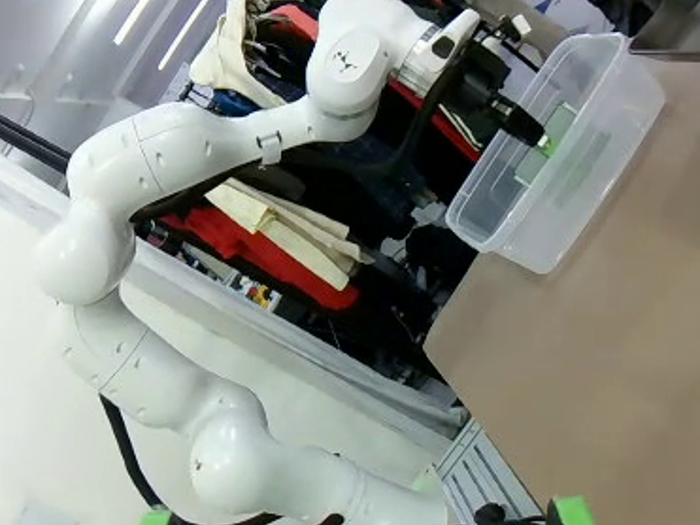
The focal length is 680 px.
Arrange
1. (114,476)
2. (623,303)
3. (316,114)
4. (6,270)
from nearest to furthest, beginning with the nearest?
(623,303) → (316,114) → (6,270) → (114,476)

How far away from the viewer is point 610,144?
78.4 centimetres

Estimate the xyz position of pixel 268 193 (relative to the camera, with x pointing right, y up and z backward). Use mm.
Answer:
(-241, 207, -2017)

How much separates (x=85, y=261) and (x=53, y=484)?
155.1 cm

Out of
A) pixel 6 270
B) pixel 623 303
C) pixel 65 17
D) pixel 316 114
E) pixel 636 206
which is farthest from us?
pixel 65 17

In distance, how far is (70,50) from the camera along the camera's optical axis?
4.264 metres

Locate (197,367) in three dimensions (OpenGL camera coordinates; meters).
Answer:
(-0.202, -0.136, -0.876)

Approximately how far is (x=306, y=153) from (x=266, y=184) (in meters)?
0.164

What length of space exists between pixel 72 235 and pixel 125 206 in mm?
74

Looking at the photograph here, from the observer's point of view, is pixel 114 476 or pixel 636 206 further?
pixel 114 476

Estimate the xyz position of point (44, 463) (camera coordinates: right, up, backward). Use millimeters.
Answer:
(-978, -623, -1955)

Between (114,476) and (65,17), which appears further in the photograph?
(65,17)

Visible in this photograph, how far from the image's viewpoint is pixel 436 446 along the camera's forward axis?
2162 millimetres

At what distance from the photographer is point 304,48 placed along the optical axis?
190.3cm

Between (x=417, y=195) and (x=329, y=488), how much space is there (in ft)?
4.278

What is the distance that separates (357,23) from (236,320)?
1447 millimetres

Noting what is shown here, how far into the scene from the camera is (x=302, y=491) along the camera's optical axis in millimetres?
882

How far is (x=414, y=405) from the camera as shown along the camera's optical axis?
7.838 feet

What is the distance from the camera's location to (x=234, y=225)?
2097 millimetres

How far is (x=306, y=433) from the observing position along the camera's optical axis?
6.732 feet

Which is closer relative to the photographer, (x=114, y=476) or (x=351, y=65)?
(x=351, y=65)

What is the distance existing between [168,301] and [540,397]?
4.726 ft

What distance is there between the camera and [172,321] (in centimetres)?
191.5
